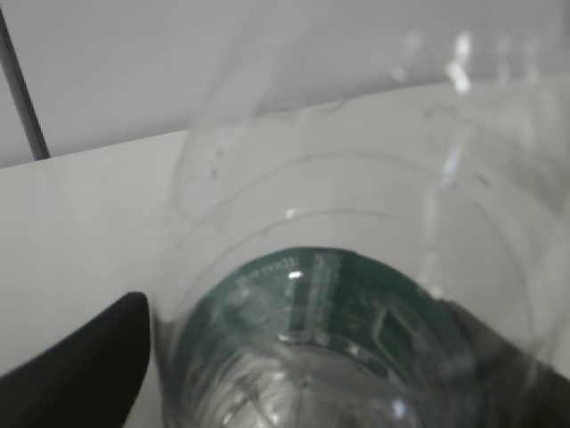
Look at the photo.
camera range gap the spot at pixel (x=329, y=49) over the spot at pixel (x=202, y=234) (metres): 0.116
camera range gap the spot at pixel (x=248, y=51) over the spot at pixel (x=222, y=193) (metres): 0.054
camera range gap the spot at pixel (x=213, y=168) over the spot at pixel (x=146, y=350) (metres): 0.148
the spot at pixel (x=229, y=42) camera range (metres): 0.288
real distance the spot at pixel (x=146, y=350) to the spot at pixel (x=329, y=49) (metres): 0.276
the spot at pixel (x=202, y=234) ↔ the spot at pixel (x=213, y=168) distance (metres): 0.059
